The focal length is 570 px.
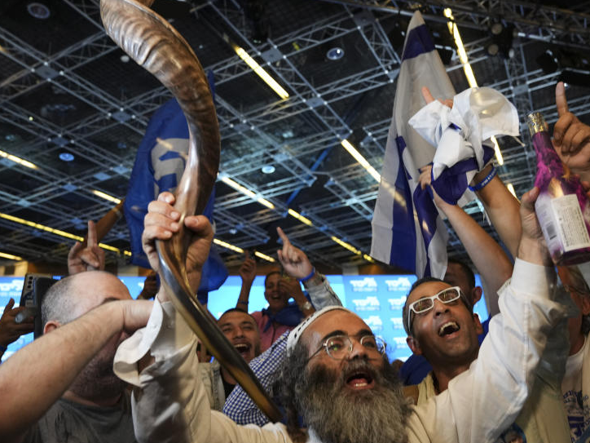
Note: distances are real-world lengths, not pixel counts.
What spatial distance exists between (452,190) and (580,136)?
1.37ft

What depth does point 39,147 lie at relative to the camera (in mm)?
9834

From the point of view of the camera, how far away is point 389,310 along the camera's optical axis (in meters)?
13.7

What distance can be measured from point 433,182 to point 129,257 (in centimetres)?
1412

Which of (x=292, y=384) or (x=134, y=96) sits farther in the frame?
(x=134, y=96)

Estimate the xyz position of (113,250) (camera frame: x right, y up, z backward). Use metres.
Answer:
(-4.68, -0.74, -14.72)

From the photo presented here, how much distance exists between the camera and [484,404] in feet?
4.78

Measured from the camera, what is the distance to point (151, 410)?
47.4 inches

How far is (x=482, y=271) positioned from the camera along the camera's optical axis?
74.3 inches

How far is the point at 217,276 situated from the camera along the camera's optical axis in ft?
10.5

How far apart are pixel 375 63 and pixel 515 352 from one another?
24.5 ft

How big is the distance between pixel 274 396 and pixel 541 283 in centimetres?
97

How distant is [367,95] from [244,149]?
2476 millimetres

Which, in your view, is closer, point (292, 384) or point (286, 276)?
point (292, 384)

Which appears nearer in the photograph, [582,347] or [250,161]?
[582,347]

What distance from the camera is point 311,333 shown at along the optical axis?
176 cm

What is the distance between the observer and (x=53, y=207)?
1229 cm

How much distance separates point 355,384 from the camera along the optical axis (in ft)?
5.28

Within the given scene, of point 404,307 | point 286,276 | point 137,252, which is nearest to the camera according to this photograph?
point 404,307

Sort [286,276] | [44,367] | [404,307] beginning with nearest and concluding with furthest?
1. [44,367]
2. [404,307]
3. [286,276]

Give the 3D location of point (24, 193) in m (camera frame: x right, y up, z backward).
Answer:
(-5.40, 0.55, -11.45)

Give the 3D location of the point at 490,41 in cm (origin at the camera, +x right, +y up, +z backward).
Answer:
(247, 227, -710)

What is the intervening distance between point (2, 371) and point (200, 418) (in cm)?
42
